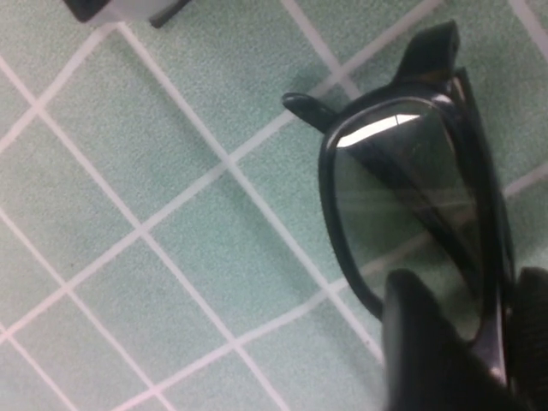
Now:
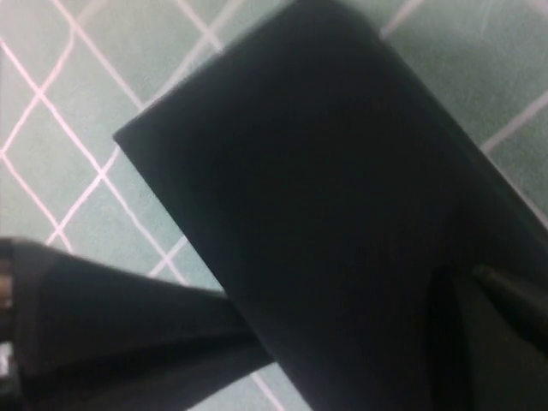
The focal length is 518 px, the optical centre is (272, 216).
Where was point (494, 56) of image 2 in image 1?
out of view
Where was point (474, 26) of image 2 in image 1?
out of view
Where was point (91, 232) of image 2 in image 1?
out of view
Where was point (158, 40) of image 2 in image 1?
out of view
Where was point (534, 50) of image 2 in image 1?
out of view
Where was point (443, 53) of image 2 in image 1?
out of view
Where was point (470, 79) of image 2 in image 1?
out of view
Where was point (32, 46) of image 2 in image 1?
out of view
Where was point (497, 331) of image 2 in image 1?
on the gripper
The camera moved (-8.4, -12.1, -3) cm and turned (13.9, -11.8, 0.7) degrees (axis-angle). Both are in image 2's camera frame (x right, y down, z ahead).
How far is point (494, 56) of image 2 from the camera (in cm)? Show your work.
In image 1: out of view, so can't triangulate
Depth by eye: about 17.4 cm
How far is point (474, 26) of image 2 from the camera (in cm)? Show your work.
In image 1: out of view, so can't triangulate
Depth by eye: about 17.5 cm
